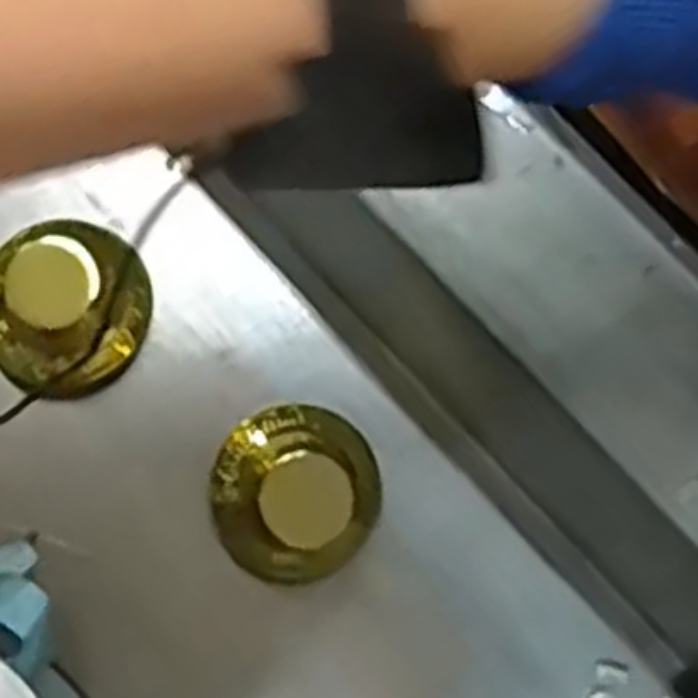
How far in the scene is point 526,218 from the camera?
55.4 cm

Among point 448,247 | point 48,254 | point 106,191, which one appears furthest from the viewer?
point 106,191

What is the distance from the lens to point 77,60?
0.769ft

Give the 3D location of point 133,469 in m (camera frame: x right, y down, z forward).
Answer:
(-0.132, 0.073, 0.723)

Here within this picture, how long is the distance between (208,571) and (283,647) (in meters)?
0.065

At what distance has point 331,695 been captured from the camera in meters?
0.735

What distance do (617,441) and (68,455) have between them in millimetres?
337

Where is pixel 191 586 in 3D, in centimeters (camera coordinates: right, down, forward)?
(-9.5, 14.2, 71.6)

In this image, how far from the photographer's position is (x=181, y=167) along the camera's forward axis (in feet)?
2.365

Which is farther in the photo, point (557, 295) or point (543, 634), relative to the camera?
point (543, 634)

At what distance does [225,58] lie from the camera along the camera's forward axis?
24.6cm

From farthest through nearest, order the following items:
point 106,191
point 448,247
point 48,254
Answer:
point 106,191 → point 48,254 → point 448,247

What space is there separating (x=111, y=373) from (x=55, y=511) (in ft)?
0.293

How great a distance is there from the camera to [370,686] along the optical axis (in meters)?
0.738

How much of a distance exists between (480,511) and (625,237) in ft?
0.794

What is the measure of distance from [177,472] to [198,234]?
0.147 metres

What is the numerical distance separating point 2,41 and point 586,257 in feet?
1.214

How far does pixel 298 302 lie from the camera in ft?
2.375

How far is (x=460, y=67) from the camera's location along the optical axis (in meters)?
0.261

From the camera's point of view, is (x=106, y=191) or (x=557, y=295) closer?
(x=557, y=295)

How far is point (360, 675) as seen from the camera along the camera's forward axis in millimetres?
737

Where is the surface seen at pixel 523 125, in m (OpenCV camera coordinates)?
(0.084, -0.108, 0.563)
